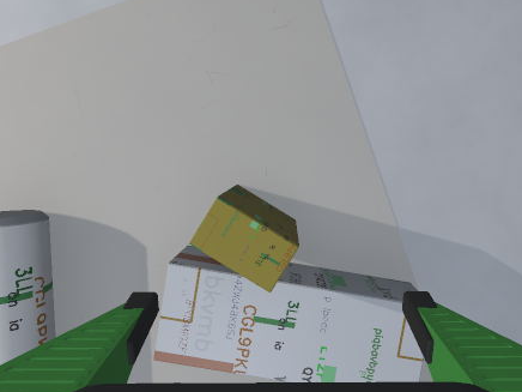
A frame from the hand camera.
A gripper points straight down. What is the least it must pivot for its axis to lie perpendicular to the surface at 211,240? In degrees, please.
0°.
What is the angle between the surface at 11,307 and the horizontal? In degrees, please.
36°.
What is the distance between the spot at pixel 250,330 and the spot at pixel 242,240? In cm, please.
7.5 centimeters.
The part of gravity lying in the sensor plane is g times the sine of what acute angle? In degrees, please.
6°.
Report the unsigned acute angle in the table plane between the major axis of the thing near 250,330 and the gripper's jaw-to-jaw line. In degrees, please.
9°.
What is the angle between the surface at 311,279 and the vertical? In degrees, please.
0°.
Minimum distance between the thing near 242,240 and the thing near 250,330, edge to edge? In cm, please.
0.5 centimeters.
